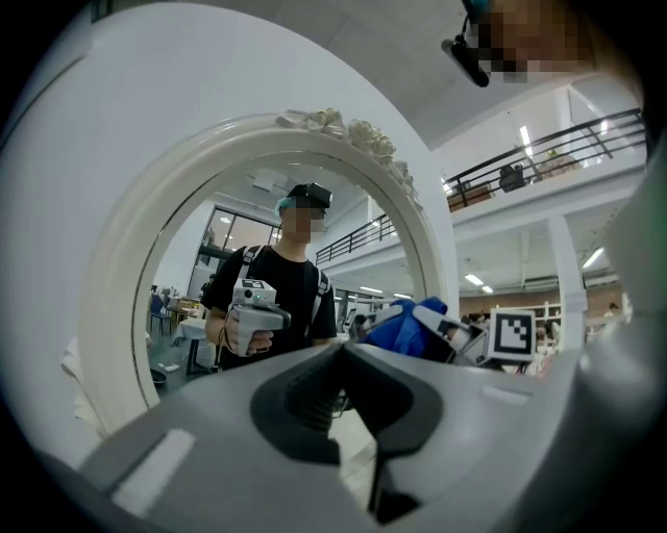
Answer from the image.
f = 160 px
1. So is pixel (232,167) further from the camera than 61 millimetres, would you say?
yep
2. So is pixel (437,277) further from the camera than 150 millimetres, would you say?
yep
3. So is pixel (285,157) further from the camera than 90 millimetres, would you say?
yep
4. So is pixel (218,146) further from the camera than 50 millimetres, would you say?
yep
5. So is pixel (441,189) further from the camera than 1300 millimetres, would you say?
nope
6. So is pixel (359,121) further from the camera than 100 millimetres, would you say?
yep
